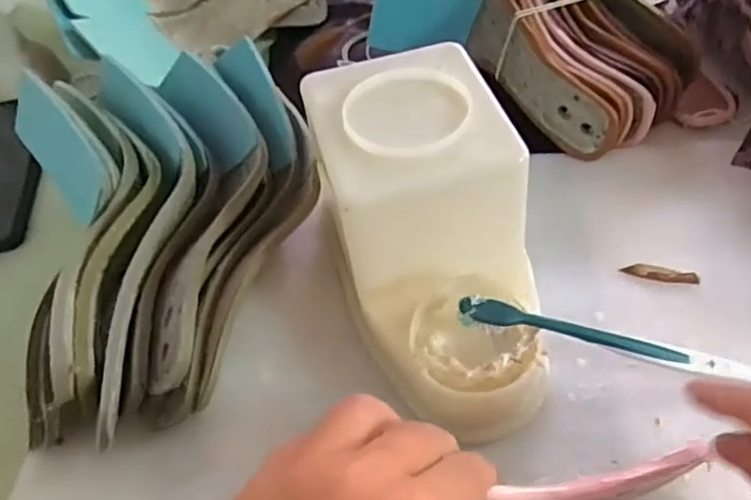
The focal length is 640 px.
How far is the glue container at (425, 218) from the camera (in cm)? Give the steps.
Opposite edges: (400, 52), (488, 441)
Real size ≈ 21.7 cm
Size in pixels = √((488 - 400)² + (441 - 52)²) = 399 px
Distance = focal length × real size / size in pixels = 640 × 21.7 / 399 = 34.8 cm
